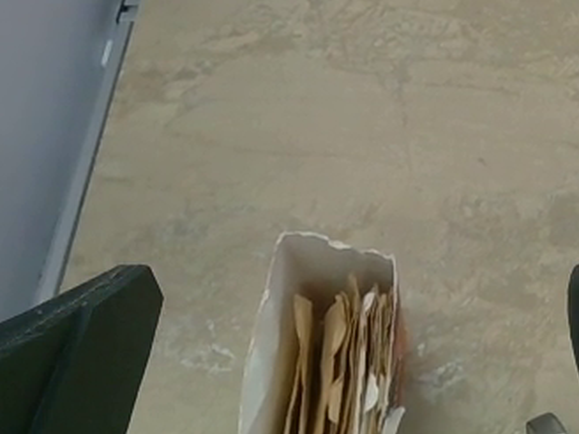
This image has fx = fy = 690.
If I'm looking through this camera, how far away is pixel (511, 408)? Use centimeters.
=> ~39.6 cm.
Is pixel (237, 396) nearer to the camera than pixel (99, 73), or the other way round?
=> Pixel (237, 396).
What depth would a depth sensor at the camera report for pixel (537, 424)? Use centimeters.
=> ~32.8 cm.
